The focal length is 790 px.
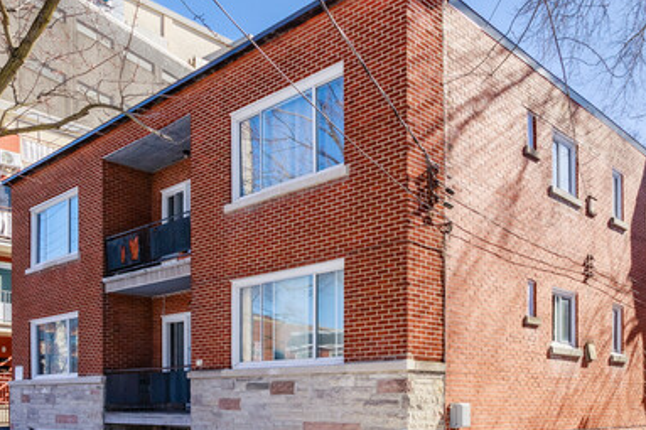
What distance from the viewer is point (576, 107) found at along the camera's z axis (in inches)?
606

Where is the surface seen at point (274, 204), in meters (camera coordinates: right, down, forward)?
(-0.76, -0.16, 12.43)

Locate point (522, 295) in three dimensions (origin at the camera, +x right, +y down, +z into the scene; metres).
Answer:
(3.36, 1.37, 13.08)

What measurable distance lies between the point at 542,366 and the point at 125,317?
8912 mm

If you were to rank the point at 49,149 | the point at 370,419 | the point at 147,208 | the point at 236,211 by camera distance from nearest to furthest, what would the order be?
the point at 370,419, the point at 236,211, the point at 147,208, the point at 49,149

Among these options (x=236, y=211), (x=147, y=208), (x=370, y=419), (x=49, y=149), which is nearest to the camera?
(x=370, y=419)

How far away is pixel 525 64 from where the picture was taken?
13934 millimetres

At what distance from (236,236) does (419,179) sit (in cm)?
376

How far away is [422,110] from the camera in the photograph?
1099 cm

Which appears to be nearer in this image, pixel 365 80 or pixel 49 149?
pixel 365 80

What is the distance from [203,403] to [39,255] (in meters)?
8.93

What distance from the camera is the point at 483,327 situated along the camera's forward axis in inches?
465

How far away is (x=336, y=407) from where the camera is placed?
10.8 meters

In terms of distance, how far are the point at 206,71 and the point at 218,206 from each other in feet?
8.02

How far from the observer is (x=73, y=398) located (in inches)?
686

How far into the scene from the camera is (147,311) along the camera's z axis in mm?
17559

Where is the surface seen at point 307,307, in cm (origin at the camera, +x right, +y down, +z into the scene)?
(-22, 140, 1181)

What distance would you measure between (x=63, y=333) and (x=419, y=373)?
37.2 ft

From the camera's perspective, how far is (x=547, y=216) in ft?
46.3

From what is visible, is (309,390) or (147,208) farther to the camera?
(147,208)

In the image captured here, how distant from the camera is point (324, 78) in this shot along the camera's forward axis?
1185 centimetres

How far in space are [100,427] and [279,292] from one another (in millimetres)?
6443

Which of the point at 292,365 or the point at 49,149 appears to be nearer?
the point at 292,365
